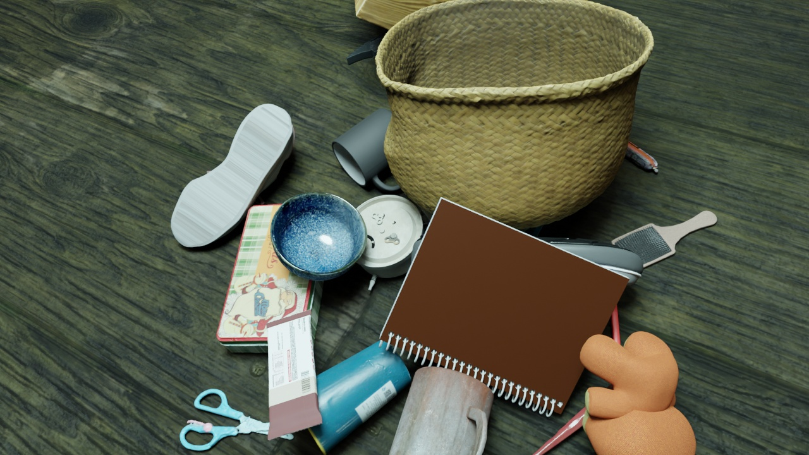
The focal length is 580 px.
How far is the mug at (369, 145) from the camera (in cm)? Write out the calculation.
Edge pixels: (384, 108), (384, 191)
Physical size across the view ≈ 11.9 cm
Apparent size = 191 − 108 = 83 px
Distance = focal length × physical size / apparent size = 580 × 11.9 / 83 = 83.2 cm
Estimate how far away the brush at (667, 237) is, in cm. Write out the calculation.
Edge pixels: (632, 251), (715, 215)
Physical size across the view ≈ 11.3 cm
Apparent size = √((715 − 632)² + (251 − 215)²) = 90 px
Distance = focal length × physical size / apparent size = 580 × 11.3 / 90 = 72.8 cm
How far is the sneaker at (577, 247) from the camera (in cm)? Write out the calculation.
Edge pixels: (412, 245), (619, 325)
Physical size across the view ≈ 24.9 cm
Apparent size = √((619 − 412)² + (325 − 245)²) = 222 px
Distance = focal length × physical size / apparent size = 580 × 24.9 / 222 = 65.1 cm
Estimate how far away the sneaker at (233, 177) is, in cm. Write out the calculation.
Edge pixels: (289, 115), (178, 243)
Physical size across the view ≈ 24.5 cm
Apparent size = √((289 − 178)² + (243 − 115)²) = 169 px
Distance = focal length × physical size / apparent size = 580 × 24.5 / 169 = 84.1 cm
